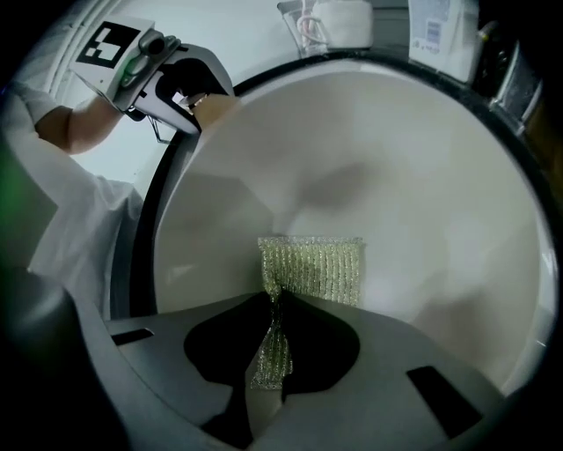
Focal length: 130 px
Question: What's the z-distance of the surface at x=191, y=188 from the camera in m? Leave out the unit.
Answer: 0.097

Question: What's the depth to the surface at x=208, y=135 in m? Leave out the unit.
Answer: 0.099

Question: What's the z-distance of the surface at x=274, y=277 from the camera in m? Leave out the unit.
Answer: 0.115

Question: Which is closer to the camera if you compare the surface at x=313, y=228 and the surface at x=330, y=261?
Answer: surface at x=330, y=261

Question: Give me the depth of the surface at x=264, y=277. Use m. Leave out the unit.
Answer: 0.114

